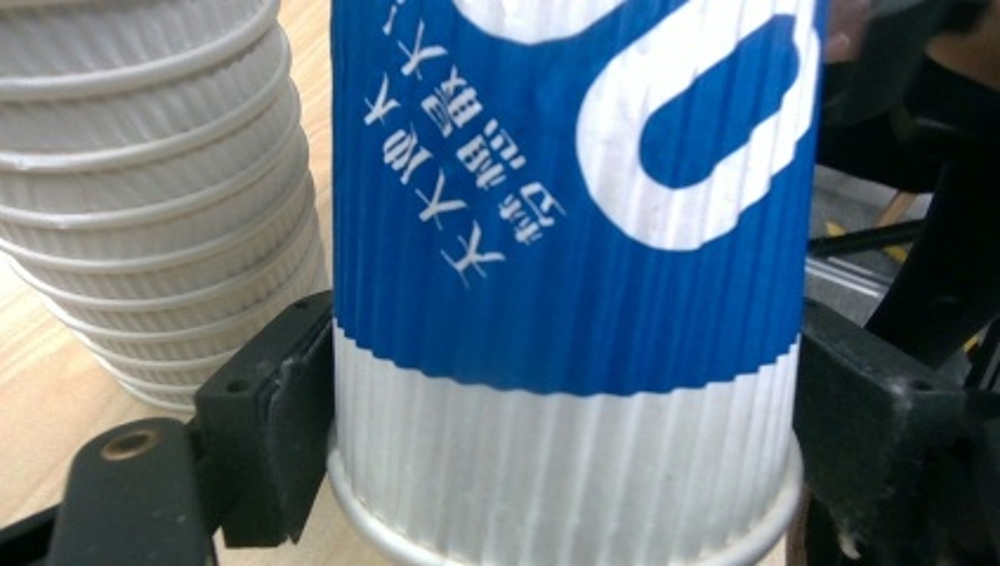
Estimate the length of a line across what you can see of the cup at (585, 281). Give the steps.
Actual size ≈ 5.7 cm
Edge pixels: (335, 279), (802, 284)
Size in the image = √((802 − 335)² + (284 − 279)²) = 467 px
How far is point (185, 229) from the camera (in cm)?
11.7
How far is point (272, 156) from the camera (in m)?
0.125
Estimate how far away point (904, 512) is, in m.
0.064
